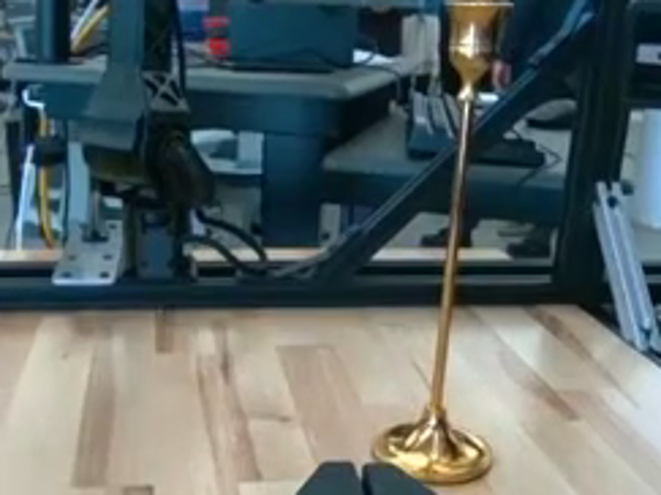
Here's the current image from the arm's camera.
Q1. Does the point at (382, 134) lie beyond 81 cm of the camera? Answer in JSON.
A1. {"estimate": true}

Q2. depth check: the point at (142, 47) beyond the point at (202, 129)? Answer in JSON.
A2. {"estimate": false}

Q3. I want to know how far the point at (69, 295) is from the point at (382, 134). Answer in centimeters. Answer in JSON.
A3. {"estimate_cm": 61.0}

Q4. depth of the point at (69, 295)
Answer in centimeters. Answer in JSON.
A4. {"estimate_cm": 70.0}

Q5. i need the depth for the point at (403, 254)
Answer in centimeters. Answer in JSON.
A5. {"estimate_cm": 82.4}

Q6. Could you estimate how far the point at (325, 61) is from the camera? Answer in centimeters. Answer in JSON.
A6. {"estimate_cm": 127.8}

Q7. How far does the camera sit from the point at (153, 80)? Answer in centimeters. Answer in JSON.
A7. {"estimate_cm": 68.5}

